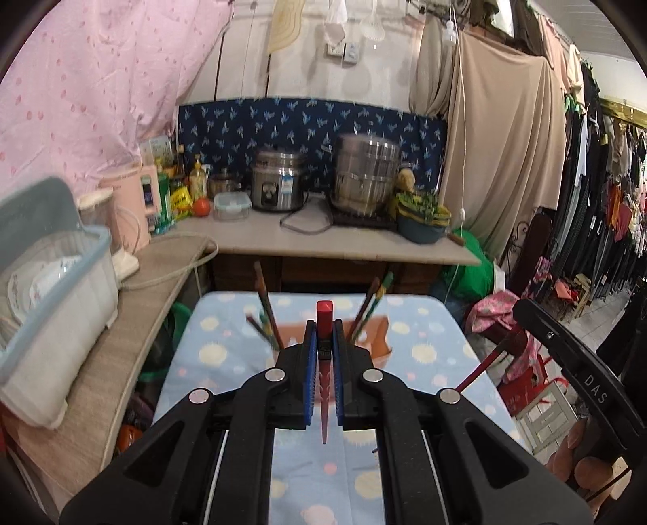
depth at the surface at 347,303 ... 25.2in.
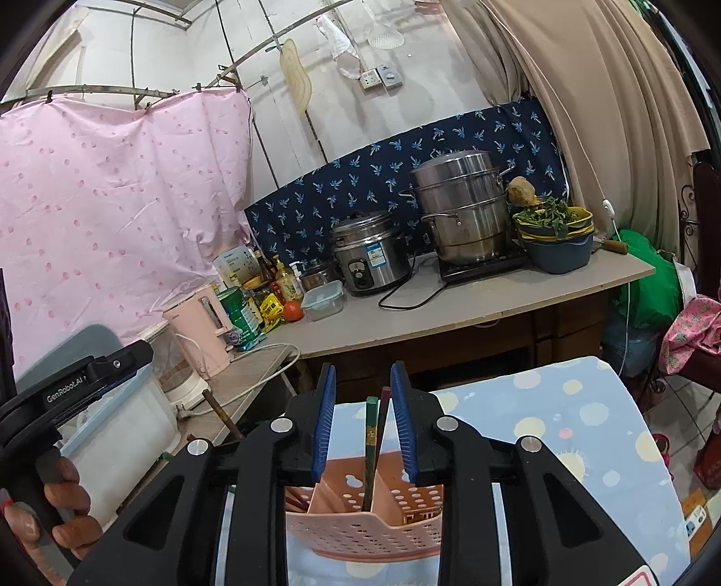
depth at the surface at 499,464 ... 2.5in.
